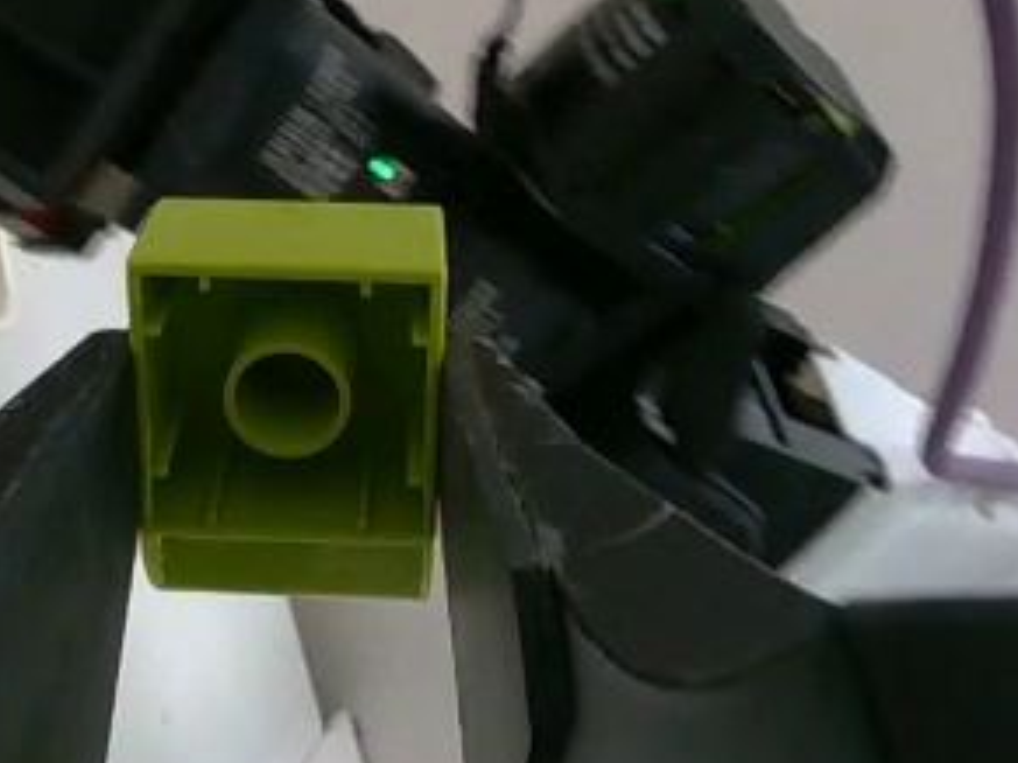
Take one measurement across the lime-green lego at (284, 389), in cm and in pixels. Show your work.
True span ≈ 4.2 cm
Edges: (278, 589), (291, 204)
Span in the image = √((291 - 278)² + (589 - 204)²) = 385 px
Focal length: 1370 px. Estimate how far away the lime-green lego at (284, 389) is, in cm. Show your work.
Distance = focal length · true span / span in the image = 1370 · 4.2 / 385 = 14.9 cm
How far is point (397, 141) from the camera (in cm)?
28.8
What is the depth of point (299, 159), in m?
0.276
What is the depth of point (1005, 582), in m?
0.365
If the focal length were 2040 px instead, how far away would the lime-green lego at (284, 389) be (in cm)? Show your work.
Distance = focal length · true span / span in the image = 2040 · 4.2 / 385 = 22.3 cm
